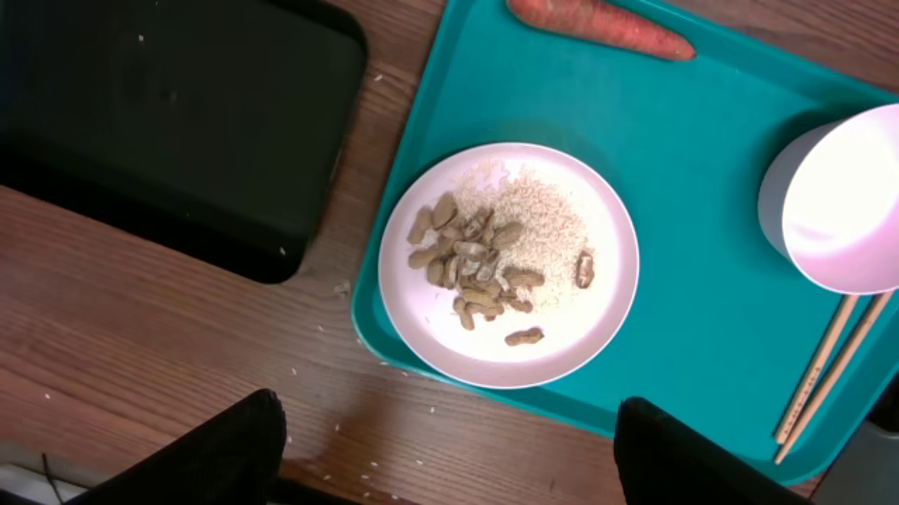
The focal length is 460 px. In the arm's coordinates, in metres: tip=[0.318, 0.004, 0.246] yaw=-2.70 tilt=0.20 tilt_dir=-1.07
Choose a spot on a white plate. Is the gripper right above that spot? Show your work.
White plate: pixel (469, 355)
Where the gripper would land: (454, 216)
Gap right in the picture ≈ 0.013 m
Gap up in the picture ≈ -0.113 m
Picture right, in the arm's axes = (cos(yaw), sin(yaw)) = (cos(-2.70), sin(-2.70)) = (-0.904, -0.427)
Picture up, in the arm's axes = (-sin(yaw), cos(yaw)) = (0.427, -0.904)
Move = gap right × picture right + gap up × picture up = 0.013 × (-0.904, -0.427) + (-0.113) × (0.427, -0.904) = (-0.060, 0.097) m
New position = tip + move = (0.318, 0.004) + (-0.060, 0.097) = (0.258, 0.101) m
Distance to move = √((-0.060)² + 0.097²) = 0.114 m
Lined up (within 0.02 m)? 0.114 ≥ 0.02, so no
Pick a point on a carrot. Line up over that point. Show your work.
Carrot: pixel (592, 20)
Where the gripper would land: (454, 216)
Gap right in the picture ≈ 0.082 m
Gap up in the picture ≈ 0.127 m
Picture right, in the arm's axes = (cos(yaw), sin(yaw)) = (cos(-2.70), sin(-2.70)) = (-0.904, -0.427)
Picture up, in the arm's axes = (-sin(yaw), cos(yaw)) = (0.427, -0.904)
Move = gap right × picture right + gap up × picture up = 0.082 × (-0.904, -0.427) + 0.127 × (0.427, -0.904) = (-0.020, -0.150) m
New position = tip + move = (0.318, 0.004) + (-0.020, -0.150) = (0.298, -0.146) m
Distance to move = √((-0.020)² + (-0.150)²) = 0.151 m
Lined up before moving (within 0.02 m)? 0.151 ≥ 0.02, so no
